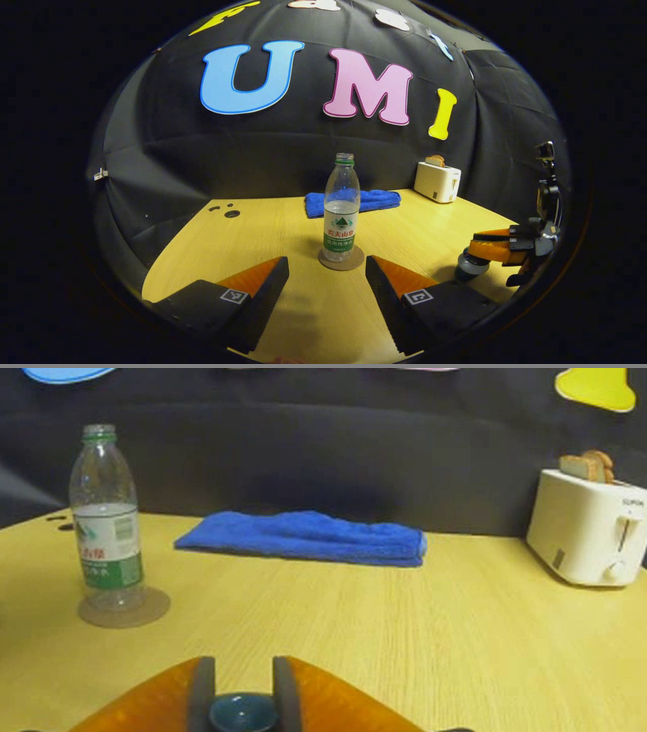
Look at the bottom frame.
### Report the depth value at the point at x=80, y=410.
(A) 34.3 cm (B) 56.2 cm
(B) 56.2 cm

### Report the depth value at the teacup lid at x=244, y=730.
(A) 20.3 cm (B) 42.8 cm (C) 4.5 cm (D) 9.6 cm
(D) 9.6 cm

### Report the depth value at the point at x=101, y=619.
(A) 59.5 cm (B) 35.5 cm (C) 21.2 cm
(B) 35.5 cm

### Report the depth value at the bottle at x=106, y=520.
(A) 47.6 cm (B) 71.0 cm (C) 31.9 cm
(C) 31.9 cm

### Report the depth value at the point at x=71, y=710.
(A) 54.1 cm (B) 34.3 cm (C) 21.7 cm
(C) 21.7 cm

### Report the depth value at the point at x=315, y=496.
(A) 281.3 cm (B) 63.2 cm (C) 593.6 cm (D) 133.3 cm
(B) 63.2 cm

